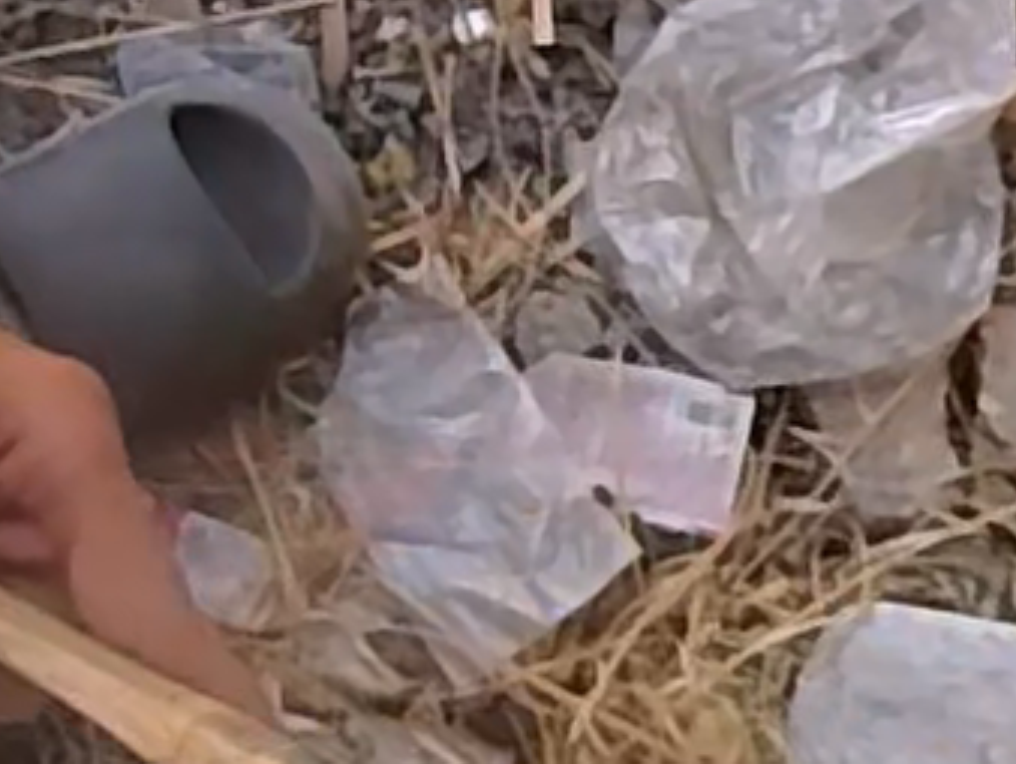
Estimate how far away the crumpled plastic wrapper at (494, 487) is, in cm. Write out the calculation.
Endpoints: (352, 313), (567, 618)
True size ≈ 14.6 cm
Size in pixels = √((567 − 352)² + (618 − 313)²) = 373 px
Focal length ≈ 1870 px
Depth = focal length × true size / size in pixels = 1870 × 14.6 / 373 = 73.2 cm
